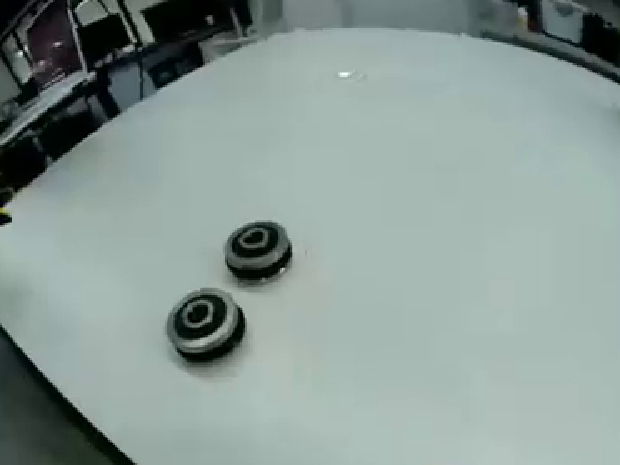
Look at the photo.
Q: Given 10 cm, is the spot at pixel (255, 332) nearer the camera than that?
A: no
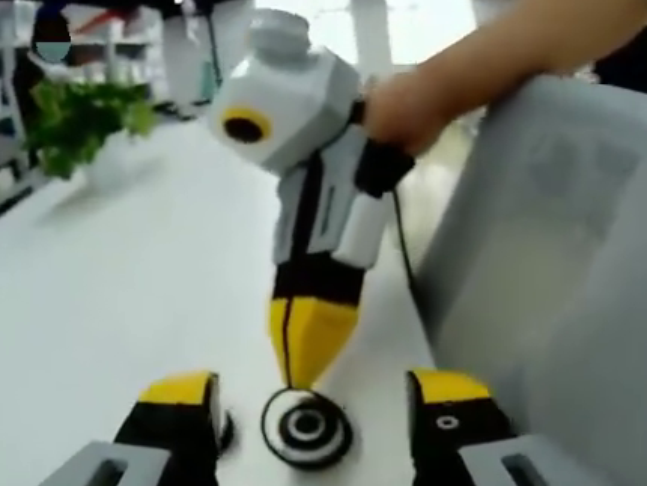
Q: Given 10 cm, is the spot at pixel (247, 407) nearer the camera than that?
A: no
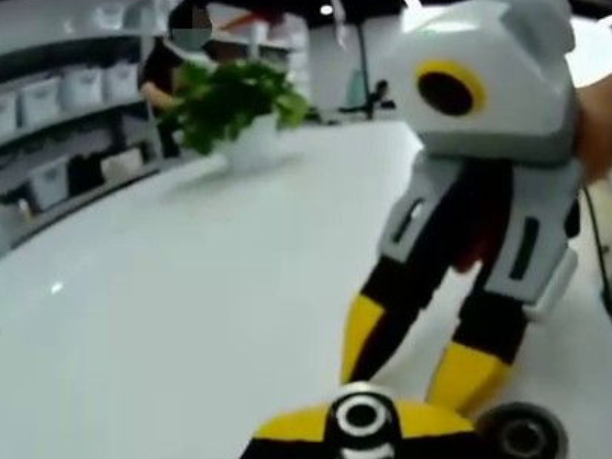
Q: Given 4.5 cm, is the spot at pixel (524, 93) nearer the camera than that?
A: no
